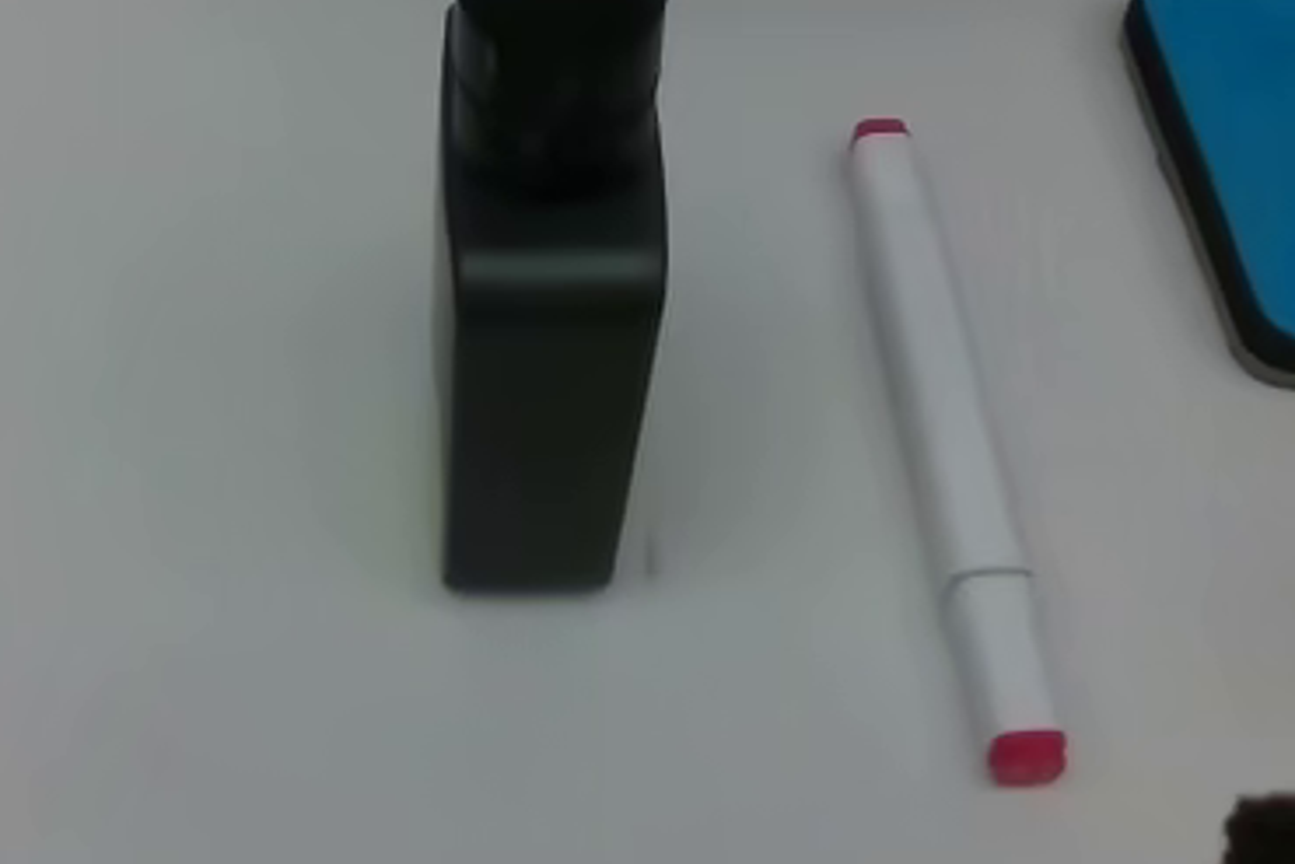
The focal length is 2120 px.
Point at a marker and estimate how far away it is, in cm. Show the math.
Position in the image: (953, 438)
Opposite edges: (912, 464), (993, 443)
Size in the image = √((993 − 912)² + (464 − 443)²) = 84 px
Actual size ≈ 1.6 cm
Depth = focal length × actual size / size in the image = 2120 × 1.6 / 84 = 40.4 cm
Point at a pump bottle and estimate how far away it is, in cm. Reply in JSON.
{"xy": [551, 313], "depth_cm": 33.3}
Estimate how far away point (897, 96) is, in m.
0.493
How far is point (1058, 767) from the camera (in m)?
0.390
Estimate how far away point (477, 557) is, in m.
0.399
